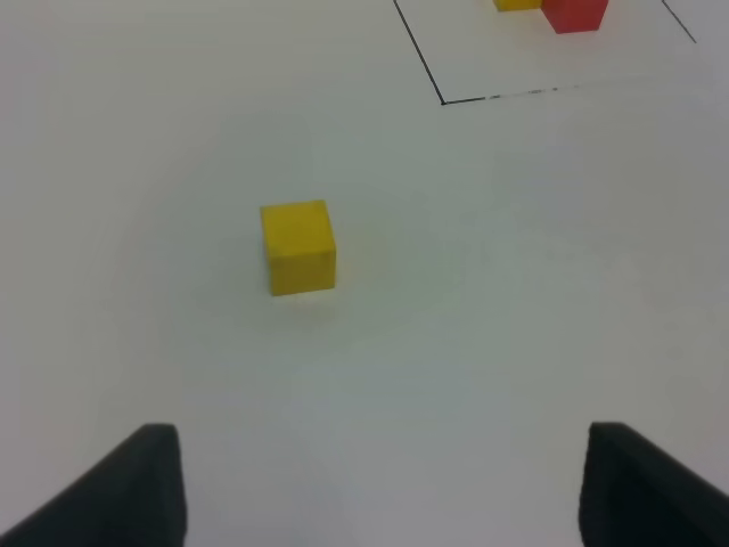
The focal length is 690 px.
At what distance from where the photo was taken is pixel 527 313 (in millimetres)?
429

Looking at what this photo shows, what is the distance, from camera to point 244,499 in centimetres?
35.5

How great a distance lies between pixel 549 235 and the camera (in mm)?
468

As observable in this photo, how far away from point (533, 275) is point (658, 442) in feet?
0.404

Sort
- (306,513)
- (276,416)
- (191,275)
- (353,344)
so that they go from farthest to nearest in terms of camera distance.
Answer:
(191,275), (353,344), (276,416), (306,513)

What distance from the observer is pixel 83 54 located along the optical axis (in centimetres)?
56.9

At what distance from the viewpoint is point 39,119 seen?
0.521 m

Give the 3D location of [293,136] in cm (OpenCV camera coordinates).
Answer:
(-5.2, -10.0, 52.0)

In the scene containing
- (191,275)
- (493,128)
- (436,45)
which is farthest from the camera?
(436,45)

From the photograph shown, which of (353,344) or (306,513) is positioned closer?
(306,513)

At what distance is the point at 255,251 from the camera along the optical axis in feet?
1.484

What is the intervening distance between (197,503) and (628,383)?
0.810 ft

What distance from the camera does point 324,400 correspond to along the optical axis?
38.9 centimetres

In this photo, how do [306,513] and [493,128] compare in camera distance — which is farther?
[493,128]

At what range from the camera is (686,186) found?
1.640ft

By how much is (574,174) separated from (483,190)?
70 millimetres

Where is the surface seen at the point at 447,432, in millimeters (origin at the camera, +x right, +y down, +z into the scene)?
(46, 89, 380)

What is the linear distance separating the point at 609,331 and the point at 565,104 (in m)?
0.211

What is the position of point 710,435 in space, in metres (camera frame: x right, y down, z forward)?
(0.191, 0.091, 0.384)

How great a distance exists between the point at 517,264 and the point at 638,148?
0.504ft

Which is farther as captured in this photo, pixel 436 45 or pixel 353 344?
pixel 436 45

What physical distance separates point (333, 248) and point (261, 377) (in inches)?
3.33

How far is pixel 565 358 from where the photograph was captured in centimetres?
41.1
